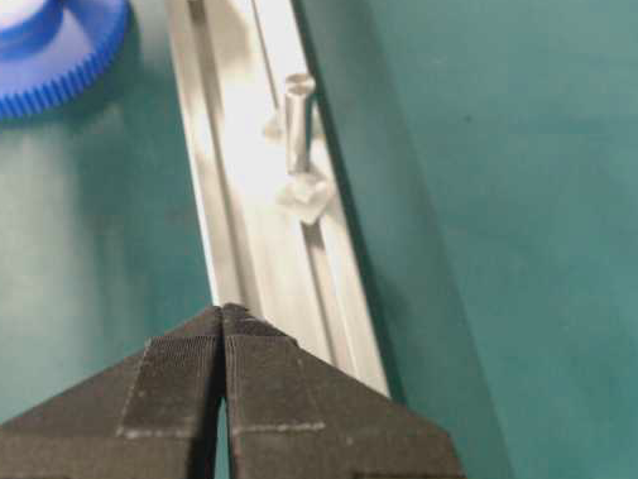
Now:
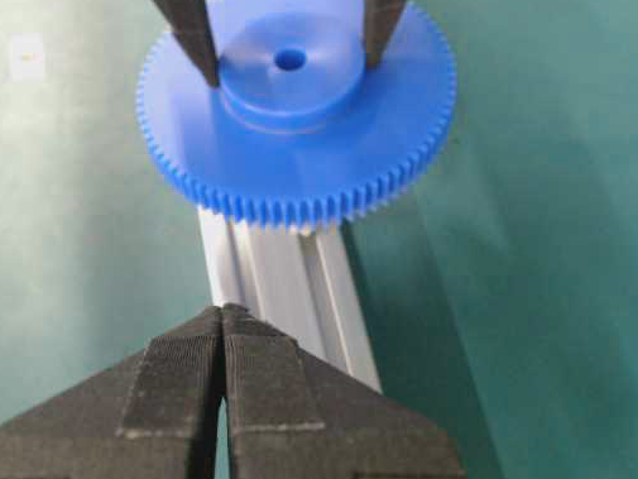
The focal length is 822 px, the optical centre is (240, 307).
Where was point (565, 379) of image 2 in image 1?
[575, 374]
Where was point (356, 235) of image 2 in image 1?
[363, 223]
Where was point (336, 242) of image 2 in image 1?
[341, 231]
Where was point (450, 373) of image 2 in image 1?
[458, 368]
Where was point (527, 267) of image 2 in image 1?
[537, 256]
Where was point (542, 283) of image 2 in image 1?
[552, 273]
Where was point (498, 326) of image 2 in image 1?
[507, 318]
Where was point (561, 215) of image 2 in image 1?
[572, 201]
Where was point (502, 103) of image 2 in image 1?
[511, 79]
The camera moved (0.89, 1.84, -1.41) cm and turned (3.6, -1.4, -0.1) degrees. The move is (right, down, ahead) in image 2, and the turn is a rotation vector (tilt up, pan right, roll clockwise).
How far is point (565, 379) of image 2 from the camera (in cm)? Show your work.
Match in image 1: (575, 374)
Lens distortion: small
Corrected for the turn = (575, 374) rotated by (-3.6, 1.4, 0.1) degrees = (601, 428)
Disparity in y = 428 − 379 = 49 px
Pixels from centre = 428 − 307 = 121 px
Depth = (focal length × move down − pixels from centre × move ahead) / disparity = (822 × 1.84 − 121 × (-1.41)) / 49 = (1512.48 − (-170.61)) / 49 = 1683.09 / 49 = 34.3 cm
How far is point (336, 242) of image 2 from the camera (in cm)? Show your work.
Match in image 1: (341, 231)
Lens distortion: small
Corrected for the turn = (341, 231) rotated by (-3.6, 1.4, 0.1) degrees = (361, 283)
Disparity in y = 283 − 242 = 41 px
Pixels from centre = 283 − 307 = -24 px
Depth = (focal length × move down − pixels from centre × move ahead) / disparity = (822 × 1.84 − (-24) × (-1.41)) / 41 = (1512.48 − 33.84) / 41 = 1478.64 / 41 = 36.1 cm
